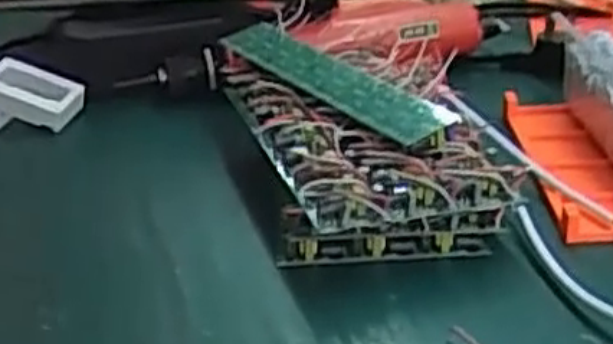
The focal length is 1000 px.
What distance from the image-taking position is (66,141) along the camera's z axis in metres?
0.68

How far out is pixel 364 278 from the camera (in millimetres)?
511

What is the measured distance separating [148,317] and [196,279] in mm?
36

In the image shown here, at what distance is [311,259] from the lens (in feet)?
1.68

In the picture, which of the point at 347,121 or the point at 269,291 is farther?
the point at 347,121

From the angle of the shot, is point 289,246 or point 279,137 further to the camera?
point 279,137

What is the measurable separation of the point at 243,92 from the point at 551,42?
8.93 inches

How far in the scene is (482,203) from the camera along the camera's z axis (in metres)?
0.50

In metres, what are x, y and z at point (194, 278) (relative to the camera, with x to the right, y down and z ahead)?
(-0.056, 0.054, 0.504)

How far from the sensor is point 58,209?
588 mm

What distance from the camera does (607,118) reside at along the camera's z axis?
0.62m

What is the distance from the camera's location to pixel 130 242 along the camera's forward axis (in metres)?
0.54

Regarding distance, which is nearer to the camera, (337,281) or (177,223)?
(337,281)

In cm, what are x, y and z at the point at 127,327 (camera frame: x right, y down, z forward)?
(-8.4, 7.3, 46.9)

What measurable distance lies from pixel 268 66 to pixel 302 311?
0.19 metres

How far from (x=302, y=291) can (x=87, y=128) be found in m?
0.26

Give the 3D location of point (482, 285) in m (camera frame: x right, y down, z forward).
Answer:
(0.089, 0.057, 0.501)

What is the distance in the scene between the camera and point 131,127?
2.281ft

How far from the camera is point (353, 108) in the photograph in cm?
55.5

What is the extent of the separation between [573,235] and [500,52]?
281 mm

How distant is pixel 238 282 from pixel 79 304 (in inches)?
3.07
